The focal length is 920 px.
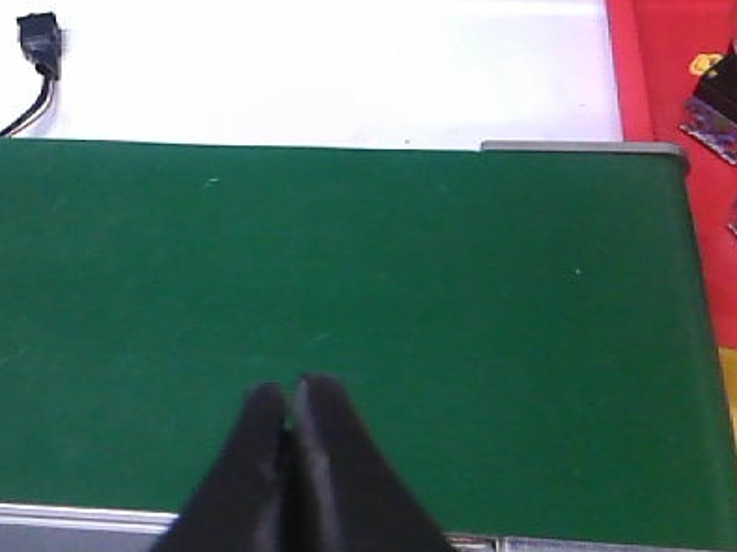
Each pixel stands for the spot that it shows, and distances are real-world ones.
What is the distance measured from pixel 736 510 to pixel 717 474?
11 mm

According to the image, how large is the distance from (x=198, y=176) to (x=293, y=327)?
0.077 metres

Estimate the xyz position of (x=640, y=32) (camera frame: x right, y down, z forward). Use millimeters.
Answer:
(141, -127, 487)

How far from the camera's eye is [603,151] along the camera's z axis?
0.362 meters

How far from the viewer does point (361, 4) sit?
50.0cm

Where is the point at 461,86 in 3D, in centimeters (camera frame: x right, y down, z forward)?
(4.8, -9.7, 47.1)

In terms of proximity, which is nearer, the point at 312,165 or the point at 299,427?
the point at 299,427

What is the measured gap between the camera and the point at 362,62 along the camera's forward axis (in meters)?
0.479

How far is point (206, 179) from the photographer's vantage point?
356mm

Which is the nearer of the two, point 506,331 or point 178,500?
point 178,500

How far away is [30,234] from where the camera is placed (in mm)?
344

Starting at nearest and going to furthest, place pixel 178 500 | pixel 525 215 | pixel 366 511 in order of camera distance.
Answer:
pixel 366 511
pixel 178 500
pixel 525 215

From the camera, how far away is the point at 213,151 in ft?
1.187

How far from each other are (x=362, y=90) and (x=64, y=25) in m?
0.173

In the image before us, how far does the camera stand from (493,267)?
33.9 cm

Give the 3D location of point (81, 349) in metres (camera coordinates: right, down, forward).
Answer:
(-0.101, 0.026, 0.321)

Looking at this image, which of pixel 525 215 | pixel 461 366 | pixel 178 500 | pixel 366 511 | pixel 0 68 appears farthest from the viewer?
pixel 0 68

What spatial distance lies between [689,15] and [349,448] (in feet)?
1.503

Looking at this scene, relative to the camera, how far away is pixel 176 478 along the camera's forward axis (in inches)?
11.76

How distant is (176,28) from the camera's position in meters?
0.491

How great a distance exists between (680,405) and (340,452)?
0.801ft

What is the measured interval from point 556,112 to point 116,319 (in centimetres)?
24.8

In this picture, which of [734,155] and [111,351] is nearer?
[111,351]
